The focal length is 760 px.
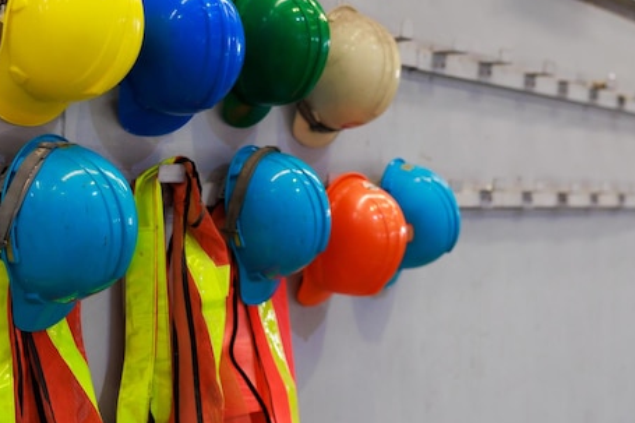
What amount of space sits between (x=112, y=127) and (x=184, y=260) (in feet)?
0.75

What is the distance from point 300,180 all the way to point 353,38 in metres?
0.29

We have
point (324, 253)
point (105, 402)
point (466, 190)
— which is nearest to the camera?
point (105, 402)

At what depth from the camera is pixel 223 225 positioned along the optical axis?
123cm

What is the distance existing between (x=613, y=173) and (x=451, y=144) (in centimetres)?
89

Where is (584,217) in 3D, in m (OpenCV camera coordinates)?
(0.78, 0.02, 2.28)

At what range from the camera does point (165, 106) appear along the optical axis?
1.06 metres

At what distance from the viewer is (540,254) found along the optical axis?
2.08 m

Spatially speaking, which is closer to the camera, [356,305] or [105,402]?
[105,402]

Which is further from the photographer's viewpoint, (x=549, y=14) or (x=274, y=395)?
(x=549, y=14)

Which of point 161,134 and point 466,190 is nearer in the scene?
point 161,134

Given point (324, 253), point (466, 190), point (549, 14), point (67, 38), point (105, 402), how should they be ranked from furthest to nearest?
1. point (549, 14)
2. point (466, 190)
3. point (324, 253)
4. point (105, 402)
5. point (67, 38)

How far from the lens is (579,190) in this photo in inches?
86.7

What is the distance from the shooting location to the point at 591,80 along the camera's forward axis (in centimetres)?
227

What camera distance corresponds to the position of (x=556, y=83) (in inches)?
81.0

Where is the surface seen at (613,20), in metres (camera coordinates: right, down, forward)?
(0.91, -0.59, 2.39)

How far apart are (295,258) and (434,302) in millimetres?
655

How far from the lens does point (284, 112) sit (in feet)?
4.59

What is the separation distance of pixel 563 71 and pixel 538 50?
143 mm

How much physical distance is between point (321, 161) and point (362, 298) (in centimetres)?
31

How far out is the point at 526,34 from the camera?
79.2 inches

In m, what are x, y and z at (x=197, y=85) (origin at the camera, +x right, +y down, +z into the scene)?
(-0.16, -0.17, 1.02)

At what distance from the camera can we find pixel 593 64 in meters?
2.29
